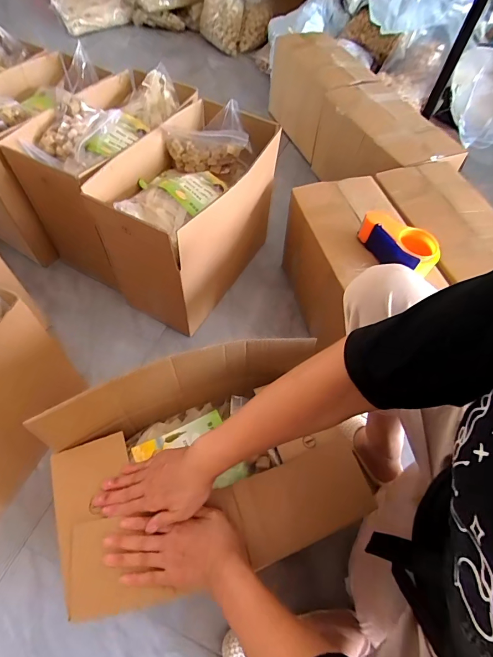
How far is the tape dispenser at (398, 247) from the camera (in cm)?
73.2
